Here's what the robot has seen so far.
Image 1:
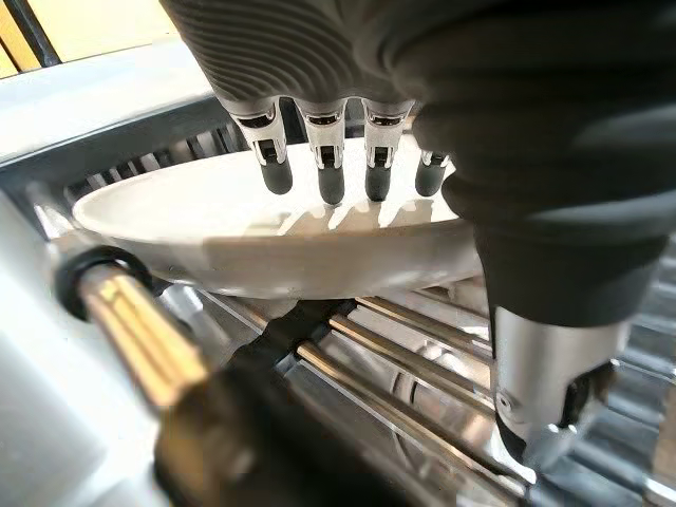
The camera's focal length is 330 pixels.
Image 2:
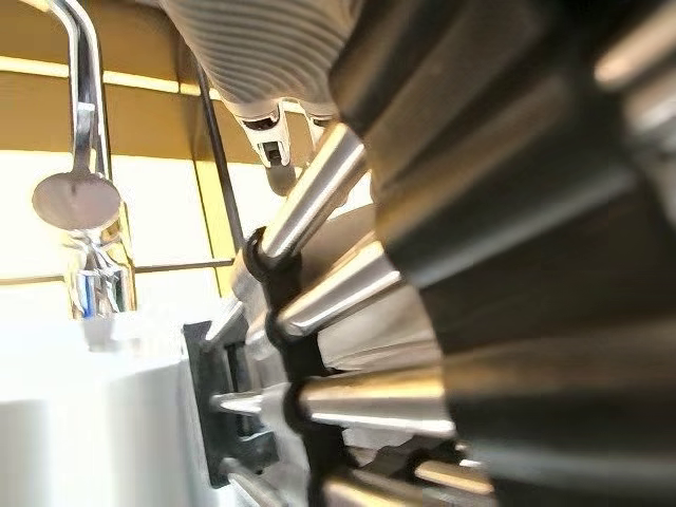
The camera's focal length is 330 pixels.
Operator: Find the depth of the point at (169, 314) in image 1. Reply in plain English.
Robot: The point at (169, 314) in image 1 has a depth from the camera of 10 centimeters.
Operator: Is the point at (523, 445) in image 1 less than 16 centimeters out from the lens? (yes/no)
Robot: yes
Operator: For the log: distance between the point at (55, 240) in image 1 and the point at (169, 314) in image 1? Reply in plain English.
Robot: In the real scene, the point at (55, 240) in image 1 and the point at (169, 314) in image 1 are separated by 4 centimeters, point to point.
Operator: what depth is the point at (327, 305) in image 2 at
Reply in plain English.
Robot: The point at (327, 305) in image 2 sits 8 centimeters from the camera.
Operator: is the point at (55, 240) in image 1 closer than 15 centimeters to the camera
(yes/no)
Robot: yes
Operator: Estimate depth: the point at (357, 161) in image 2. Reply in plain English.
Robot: The z-distance from the camera to the point at (357, 161) in image 2 is 7 centimeters.
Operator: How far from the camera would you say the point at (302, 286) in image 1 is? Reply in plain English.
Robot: The z-distance from the camera to the point at (302, 286) in image 1 is 10 centimeters.
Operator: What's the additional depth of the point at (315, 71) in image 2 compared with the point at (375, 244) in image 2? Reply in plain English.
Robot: The point at (315, 71) in image 2 is farther from the camera than the point at (375, 244) in image 2 by 3 centimeters.
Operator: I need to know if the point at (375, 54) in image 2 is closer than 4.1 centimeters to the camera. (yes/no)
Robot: no
